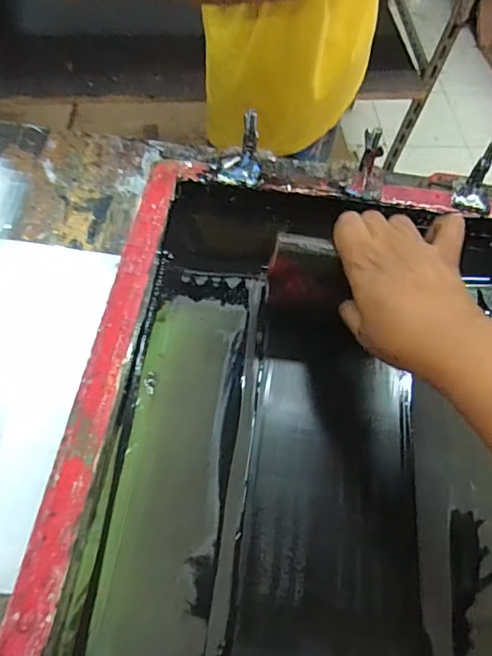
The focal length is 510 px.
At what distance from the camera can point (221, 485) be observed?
380 millimetres

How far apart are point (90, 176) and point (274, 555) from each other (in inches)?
16.79

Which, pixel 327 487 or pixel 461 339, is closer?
pixel 461 339

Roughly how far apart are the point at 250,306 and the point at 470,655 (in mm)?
307

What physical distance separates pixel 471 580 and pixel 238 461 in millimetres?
184

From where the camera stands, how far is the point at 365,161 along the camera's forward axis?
0.521 meters

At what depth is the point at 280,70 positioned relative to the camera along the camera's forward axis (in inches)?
27.36

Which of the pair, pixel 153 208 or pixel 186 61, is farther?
pixel 186 61

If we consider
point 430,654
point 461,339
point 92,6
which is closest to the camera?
point 461,339

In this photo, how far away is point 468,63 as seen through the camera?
2165 mm

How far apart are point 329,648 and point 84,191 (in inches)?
18.55

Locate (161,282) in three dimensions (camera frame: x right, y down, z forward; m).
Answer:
(-0.079, -0.043, 0.474)

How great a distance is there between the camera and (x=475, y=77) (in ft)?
6.969

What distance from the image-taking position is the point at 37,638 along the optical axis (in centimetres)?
29.7

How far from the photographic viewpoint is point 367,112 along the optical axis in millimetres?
1968

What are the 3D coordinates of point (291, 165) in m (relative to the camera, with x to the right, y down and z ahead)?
(0.052, -0.185, 0.579)

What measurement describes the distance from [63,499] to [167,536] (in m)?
0.076

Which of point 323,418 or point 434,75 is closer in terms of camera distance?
point 323,418

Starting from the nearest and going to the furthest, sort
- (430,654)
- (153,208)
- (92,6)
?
1. (430,654)
2. (153,208)
3. (92,6)

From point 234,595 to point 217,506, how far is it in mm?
60

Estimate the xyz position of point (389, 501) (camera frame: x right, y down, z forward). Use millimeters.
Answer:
(108, 130, 381)

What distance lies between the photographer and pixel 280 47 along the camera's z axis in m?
0.673

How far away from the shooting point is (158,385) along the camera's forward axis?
0.421 m
